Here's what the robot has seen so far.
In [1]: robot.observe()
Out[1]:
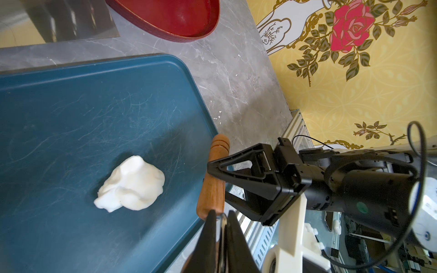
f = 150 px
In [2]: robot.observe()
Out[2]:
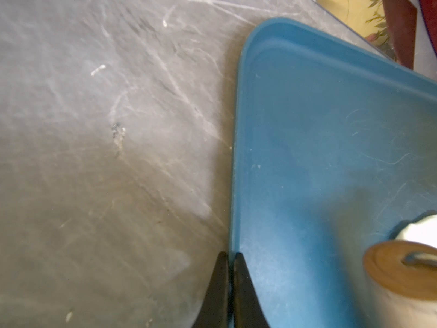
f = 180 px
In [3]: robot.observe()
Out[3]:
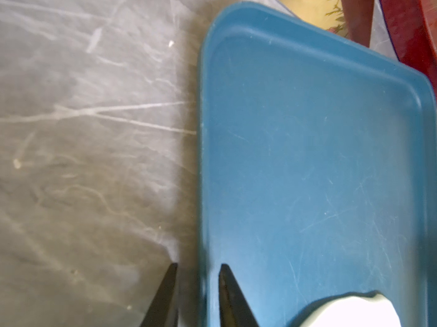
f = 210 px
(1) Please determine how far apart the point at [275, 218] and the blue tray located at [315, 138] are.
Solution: I get 2.3 inches.
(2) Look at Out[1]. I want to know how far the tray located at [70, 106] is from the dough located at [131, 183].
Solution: 4.4 inches or so.
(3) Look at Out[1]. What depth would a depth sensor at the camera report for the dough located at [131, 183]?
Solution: 7.6 inches.
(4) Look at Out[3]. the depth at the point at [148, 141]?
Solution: It's about 3.6 inches away.
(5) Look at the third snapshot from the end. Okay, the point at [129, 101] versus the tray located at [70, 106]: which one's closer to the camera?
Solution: The tray located at [70, 106] sits closer.
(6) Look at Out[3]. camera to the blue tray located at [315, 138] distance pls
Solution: Close to 5.8 inches.
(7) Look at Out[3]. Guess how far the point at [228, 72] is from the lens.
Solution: 4.5 inches from the camera.
